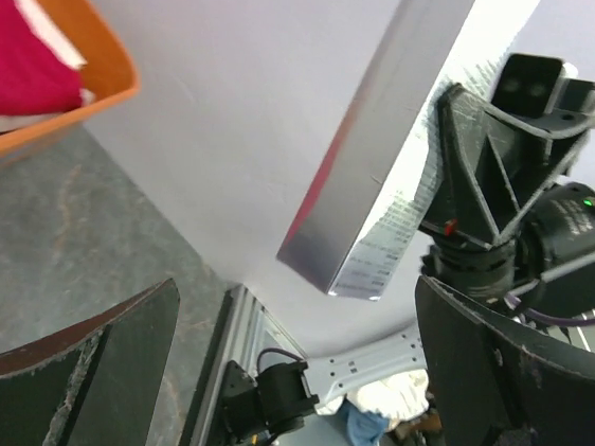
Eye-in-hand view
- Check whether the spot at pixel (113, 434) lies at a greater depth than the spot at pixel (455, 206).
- No
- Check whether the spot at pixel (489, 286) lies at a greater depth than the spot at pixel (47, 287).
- No
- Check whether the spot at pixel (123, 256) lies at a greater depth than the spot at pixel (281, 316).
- No
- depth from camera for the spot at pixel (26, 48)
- 44.9cm
